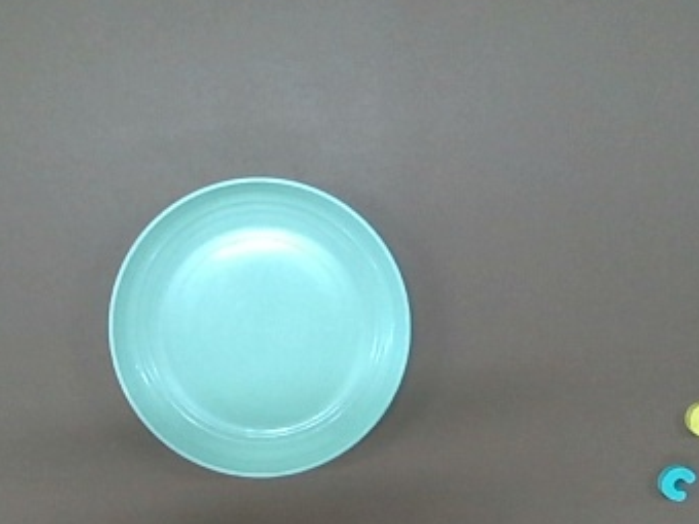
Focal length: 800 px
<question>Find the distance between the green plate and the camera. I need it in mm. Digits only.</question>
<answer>541</answer>
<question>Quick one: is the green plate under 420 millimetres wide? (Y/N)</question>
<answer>Y</answer>
